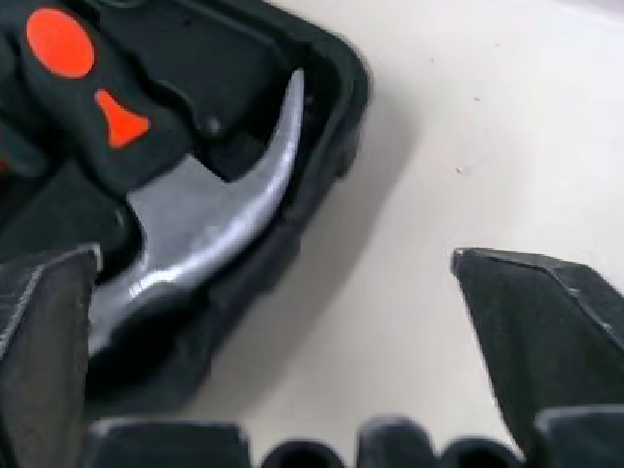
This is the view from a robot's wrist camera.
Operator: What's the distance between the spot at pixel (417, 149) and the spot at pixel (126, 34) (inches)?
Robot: 4.0 inches
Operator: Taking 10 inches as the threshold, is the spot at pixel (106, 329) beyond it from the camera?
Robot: No
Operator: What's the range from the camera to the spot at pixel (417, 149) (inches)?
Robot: 7.2 inches
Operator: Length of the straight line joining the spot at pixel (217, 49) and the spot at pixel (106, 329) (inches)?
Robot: 3.8 inches
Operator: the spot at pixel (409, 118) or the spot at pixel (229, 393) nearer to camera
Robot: The spot at pixel (229, 393)
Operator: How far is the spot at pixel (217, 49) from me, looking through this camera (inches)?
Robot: 7.5 inches
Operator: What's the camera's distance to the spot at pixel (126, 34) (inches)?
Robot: 7.7 inches
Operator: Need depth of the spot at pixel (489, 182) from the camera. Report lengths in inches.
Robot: 6.9 inches
